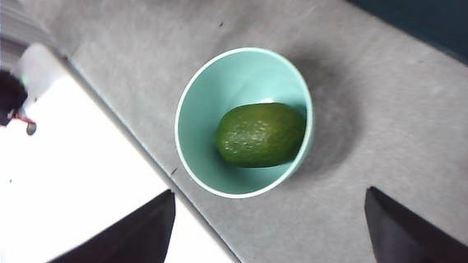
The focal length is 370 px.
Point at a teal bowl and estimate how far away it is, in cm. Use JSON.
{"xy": [242, 76], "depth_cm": 32.7}
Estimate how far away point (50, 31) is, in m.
0.492
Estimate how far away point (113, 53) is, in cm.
43.7
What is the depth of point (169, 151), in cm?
37.7
